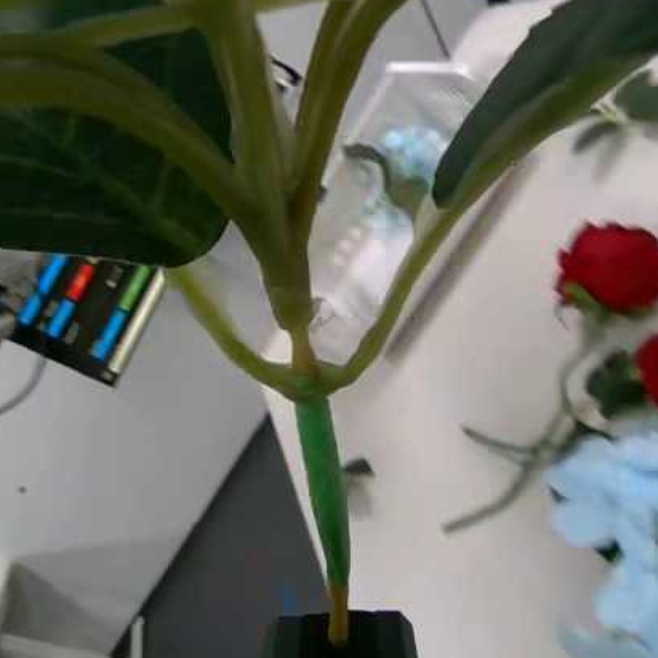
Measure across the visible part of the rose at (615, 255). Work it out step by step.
Real span ~ 6.6 cm
Edges: (609, 310), (619, 224)
Span in pixels = sqrt((619 - 609)**2 + (310 - 224)**2) = 87 px
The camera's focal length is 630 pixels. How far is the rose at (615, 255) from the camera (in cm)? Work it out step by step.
Distance from the camera = focal length * real span / span in pixels = 630 * 6.6 / 87 = 47.8 cm
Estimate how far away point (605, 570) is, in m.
0.424
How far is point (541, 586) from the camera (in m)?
0.459
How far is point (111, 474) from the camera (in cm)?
264.5
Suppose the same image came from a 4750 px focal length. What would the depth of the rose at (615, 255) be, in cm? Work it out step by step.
Distance from the camera = focal length * real span / span in pixels = 4750 * 6.6 / 87 = 360.3 cm
